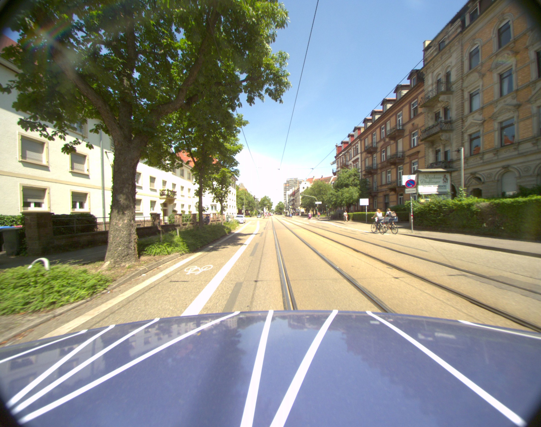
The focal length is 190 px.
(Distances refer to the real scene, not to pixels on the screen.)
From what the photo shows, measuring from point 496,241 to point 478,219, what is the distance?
2690 mm

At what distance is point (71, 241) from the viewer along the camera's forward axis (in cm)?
822

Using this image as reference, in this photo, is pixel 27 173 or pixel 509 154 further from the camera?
pixel 509 154

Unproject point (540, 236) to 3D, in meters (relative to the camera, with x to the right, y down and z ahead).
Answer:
(11.36, 0.88, 8.03)

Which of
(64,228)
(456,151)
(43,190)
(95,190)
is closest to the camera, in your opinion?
(64,228)

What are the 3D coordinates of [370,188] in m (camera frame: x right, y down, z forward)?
(17.27, -4.79, 33.07)

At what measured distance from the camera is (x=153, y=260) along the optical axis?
680cm

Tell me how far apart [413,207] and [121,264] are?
721 inches

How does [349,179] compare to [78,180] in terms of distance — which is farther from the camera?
[349,179]

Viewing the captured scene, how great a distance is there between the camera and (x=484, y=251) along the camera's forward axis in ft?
24.3

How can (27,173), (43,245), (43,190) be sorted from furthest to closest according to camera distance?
1. (43,190)
2. (27,173)
3. (43,245)

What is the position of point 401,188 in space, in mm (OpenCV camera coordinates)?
(17255, -3610, 25247)

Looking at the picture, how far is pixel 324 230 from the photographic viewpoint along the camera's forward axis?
15.6 meters

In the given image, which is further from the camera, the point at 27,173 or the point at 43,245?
the point at 27,173

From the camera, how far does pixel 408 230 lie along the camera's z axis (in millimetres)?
14019

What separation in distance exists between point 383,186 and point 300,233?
72.7ft

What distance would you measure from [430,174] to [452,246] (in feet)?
30.5

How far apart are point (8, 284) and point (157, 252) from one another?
362 centimetres

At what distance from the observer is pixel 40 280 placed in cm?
367

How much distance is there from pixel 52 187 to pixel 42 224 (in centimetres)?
853

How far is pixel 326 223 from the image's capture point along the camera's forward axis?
2312 centimetres

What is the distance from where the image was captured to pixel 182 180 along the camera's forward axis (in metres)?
31.6

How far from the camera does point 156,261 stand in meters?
6.67
